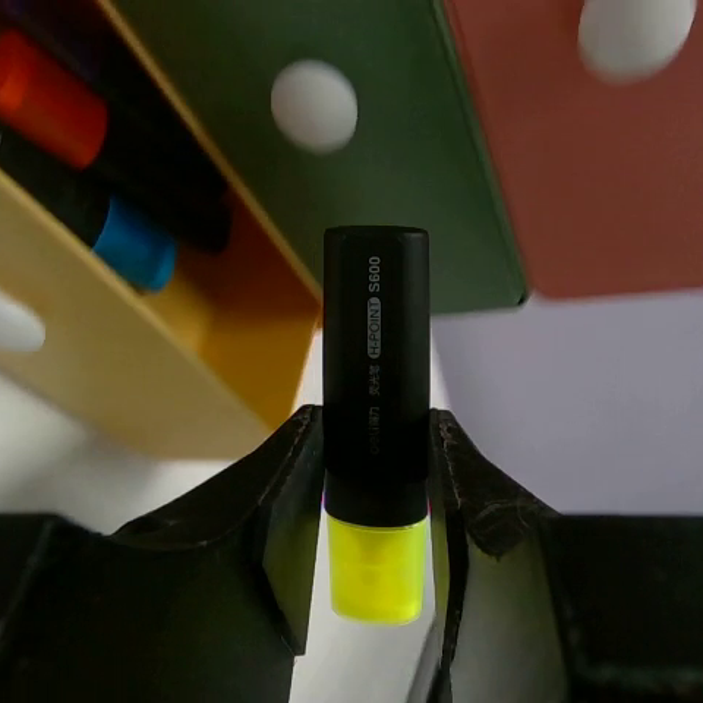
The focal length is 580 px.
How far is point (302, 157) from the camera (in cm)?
16.4
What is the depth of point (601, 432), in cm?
59.5
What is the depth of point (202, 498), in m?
0.09
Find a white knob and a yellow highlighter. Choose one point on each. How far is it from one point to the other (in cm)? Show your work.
White knob: pixel (629, 37), depth ~ 11.5 cm
Yellow highlighter: pixel (377, 314), depth ~ 13.4 cm
Offset in the image plane ~ 7.5 cm
Depth offset = 13.4 - 11.5 = 1.9 cm
Total distance = sqrt(offset in the image plane**2 + depth offset**2) = sqrt(7.5**2 + 1.9**2) = 7.7 cm
